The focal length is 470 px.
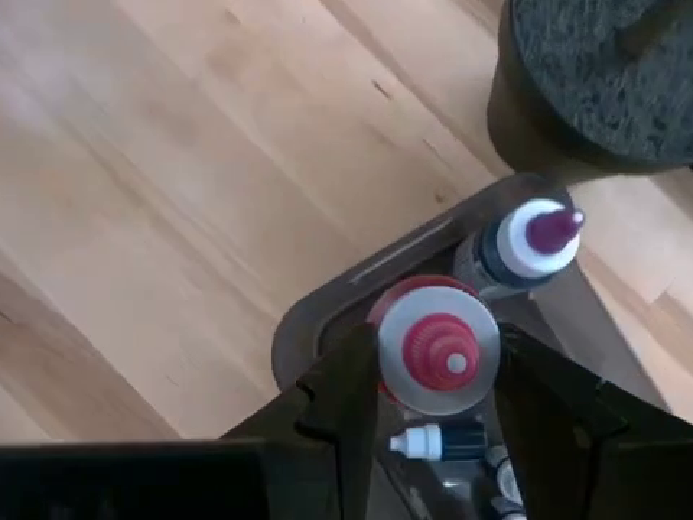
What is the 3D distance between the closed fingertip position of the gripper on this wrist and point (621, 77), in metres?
0.160

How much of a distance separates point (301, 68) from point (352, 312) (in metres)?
0.169

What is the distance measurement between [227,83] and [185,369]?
0.162 metres

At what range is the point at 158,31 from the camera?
28.2 cm

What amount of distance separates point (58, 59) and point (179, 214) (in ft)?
0.371

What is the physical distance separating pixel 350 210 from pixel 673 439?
8.80 inches

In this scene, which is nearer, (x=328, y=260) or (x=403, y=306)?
(x=403, y=306)

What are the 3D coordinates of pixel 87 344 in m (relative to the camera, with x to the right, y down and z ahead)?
(-0.134, 0.044, 0.258)

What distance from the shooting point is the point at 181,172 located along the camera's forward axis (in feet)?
0.887

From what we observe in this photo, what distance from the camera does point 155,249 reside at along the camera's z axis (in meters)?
0.265

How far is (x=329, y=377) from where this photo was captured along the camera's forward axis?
0.250 ft

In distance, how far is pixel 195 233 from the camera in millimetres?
266

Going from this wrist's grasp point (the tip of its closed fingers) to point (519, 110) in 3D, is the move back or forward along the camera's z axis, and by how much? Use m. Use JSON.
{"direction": "forward", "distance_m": 0.090}

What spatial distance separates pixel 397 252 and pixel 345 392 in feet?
0.377

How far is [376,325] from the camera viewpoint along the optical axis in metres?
0.101

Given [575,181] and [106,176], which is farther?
[106,176]

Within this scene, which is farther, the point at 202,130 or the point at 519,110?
the point at 202,130

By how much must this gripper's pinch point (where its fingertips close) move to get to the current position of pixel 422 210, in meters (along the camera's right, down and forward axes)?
(0.023, -0.047, 0.160)

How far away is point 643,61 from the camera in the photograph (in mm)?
190

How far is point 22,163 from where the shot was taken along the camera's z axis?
27.1cm

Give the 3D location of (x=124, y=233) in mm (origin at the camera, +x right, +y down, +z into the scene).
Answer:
(-119, -14, 266)

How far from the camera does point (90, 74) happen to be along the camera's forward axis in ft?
0.913

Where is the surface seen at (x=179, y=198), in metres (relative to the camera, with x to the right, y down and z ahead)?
(-0.091, -0.034, 0.268)

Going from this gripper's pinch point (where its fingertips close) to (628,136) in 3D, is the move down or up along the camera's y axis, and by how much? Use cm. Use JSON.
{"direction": "up", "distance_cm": 7.1}

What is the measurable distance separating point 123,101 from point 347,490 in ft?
0.894

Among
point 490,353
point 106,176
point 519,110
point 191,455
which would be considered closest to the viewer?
point 191,455

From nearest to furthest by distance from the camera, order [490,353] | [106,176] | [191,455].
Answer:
[191,455], [490,353], [106,176]
